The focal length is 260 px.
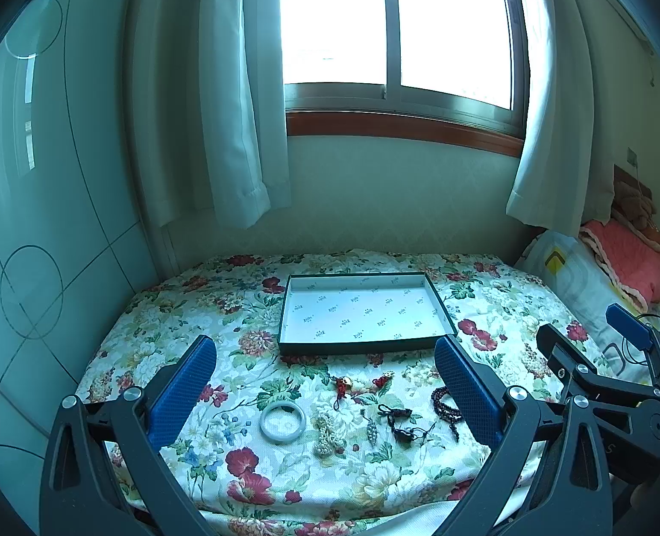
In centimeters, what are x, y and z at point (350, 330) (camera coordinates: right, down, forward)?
(4.1, 12.1, 50.0)

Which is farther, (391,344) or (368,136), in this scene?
(368,136)

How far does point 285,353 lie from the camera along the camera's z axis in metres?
0.44

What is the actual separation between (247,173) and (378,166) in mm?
378

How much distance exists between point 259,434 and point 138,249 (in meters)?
0.70

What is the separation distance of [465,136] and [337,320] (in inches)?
26.07

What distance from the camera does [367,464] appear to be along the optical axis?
27.9cm

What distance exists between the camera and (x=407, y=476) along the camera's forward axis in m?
0.26

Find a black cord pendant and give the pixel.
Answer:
[400,424]

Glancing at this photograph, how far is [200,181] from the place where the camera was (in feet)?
2.14

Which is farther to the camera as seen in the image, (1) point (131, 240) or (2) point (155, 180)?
(1) point (131, 240)

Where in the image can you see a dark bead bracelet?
(444, 409)

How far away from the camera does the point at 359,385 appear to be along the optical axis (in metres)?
0.40

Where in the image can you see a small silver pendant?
(371,431)

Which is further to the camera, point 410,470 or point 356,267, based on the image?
point 356,267

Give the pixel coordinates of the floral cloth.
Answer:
[163,330]

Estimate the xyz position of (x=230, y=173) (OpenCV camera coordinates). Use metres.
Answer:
(-0.214, -0.203, 0.513)

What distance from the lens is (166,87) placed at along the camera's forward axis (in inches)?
17.91

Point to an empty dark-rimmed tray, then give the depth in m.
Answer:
[444, 319], 0.491 m

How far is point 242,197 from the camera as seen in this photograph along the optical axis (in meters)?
0.55

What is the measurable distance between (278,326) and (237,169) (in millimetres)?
344

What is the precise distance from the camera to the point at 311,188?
0.74m

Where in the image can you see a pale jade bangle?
(282, 422)
